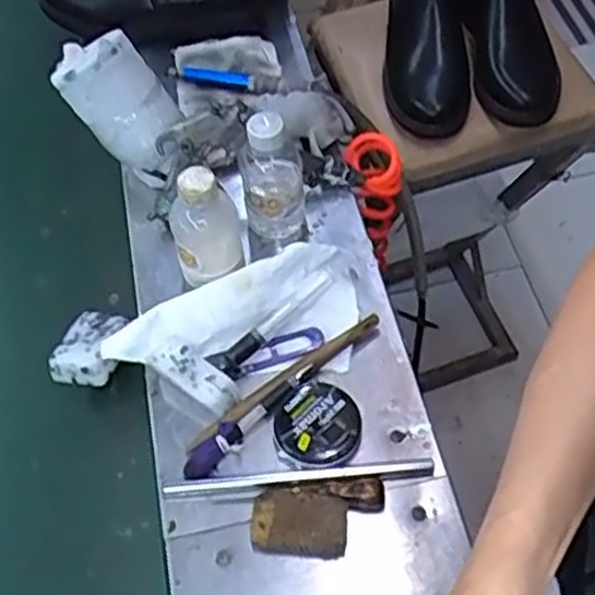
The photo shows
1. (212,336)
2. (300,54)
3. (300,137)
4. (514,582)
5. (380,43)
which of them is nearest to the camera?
(514,582)

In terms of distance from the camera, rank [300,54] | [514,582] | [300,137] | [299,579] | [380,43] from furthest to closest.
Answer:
1. [380,43]
2. [300,54]
3. [300,137]
4. [299,579]
5. [514,582]

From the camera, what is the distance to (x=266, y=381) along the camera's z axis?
0.664 metres

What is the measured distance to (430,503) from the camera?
24.13 inches

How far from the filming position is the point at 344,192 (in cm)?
79.1

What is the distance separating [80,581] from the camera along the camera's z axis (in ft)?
2.062

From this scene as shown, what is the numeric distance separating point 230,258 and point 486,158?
37.7cm

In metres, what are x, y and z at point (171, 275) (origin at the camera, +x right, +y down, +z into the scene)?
(-0.125, -0.022, 0.767)

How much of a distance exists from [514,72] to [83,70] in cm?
47.1

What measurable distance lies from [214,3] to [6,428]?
1.703ft

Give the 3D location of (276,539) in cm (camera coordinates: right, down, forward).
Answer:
(-1.6, 18.6, 59.7)

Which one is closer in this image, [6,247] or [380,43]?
[6,247]

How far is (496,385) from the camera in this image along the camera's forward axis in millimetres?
1523

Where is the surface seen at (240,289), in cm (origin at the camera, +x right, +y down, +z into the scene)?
(-5.0, -0.7, 68.6)

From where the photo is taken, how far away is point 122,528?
2.120 ft

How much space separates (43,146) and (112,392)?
35.1 cm

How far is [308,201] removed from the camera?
0.791m

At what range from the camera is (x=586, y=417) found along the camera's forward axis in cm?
39.0

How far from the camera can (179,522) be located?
61.6 cm

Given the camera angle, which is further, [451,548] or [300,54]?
[300,54]

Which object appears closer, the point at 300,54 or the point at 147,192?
the point at 147,192

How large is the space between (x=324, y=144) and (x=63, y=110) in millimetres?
294

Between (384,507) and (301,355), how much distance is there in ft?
0.493
